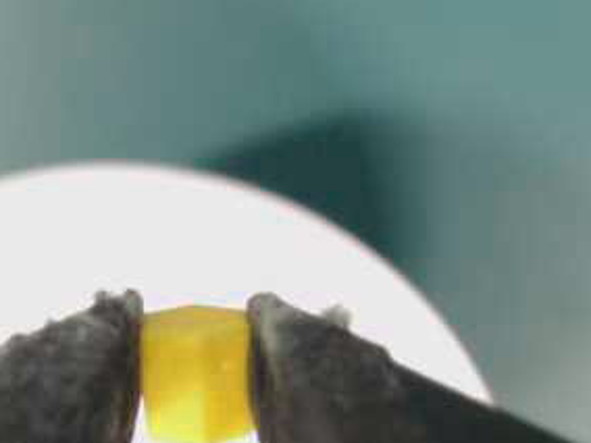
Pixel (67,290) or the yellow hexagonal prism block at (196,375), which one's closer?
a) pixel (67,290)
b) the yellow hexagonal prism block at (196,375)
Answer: b
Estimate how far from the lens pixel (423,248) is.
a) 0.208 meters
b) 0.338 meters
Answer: b
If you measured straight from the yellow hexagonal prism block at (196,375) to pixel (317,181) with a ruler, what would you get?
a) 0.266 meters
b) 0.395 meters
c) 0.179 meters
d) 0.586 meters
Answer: c
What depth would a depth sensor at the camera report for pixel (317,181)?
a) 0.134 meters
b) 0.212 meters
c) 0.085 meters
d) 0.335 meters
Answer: d
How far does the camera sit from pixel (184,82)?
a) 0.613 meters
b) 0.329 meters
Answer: b
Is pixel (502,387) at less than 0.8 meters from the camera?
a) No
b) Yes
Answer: b
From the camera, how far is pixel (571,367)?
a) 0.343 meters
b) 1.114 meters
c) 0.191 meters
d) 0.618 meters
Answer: a
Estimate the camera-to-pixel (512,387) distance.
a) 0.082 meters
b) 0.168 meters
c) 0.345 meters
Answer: c
